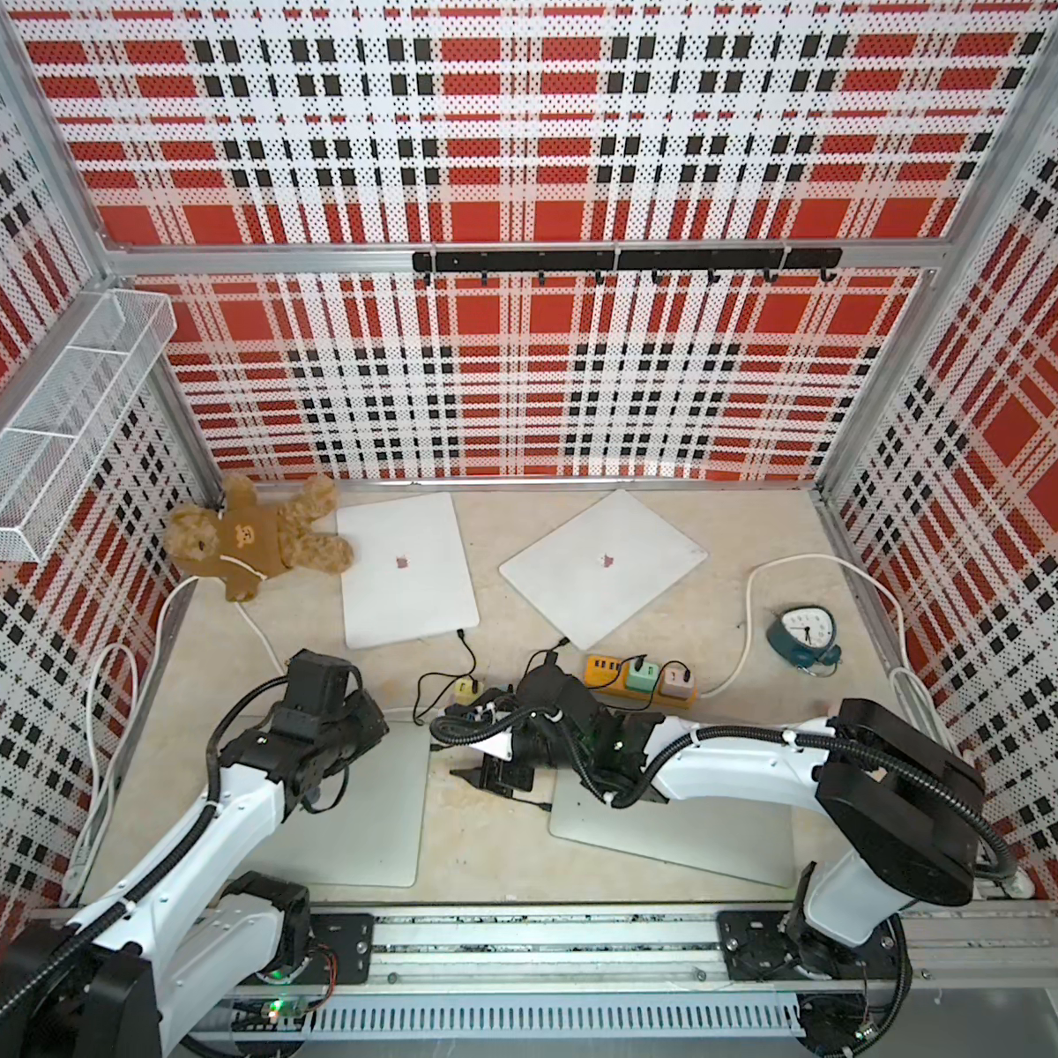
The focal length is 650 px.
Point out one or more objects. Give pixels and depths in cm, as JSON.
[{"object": "brown teddy bear", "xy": [243, 540], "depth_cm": 104.7}, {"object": "black hook rail", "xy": [542, 263], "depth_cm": 89.7}, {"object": "white wire mesh basket", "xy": [14, 503], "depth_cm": 69.5}]
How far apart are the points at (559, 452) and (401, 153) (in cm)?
59.4
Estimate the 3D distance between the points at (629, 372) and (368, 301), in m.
0.444
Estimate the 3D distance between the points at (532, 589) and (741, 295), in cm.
56.3
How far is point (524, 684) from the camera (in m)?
0.683
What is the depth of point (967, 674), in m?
0.923
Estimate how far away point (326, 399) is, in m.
1.145
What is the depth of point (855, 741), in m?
0.507
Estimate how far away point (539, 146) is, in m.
0.820
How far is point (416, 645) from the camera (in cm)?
102.1
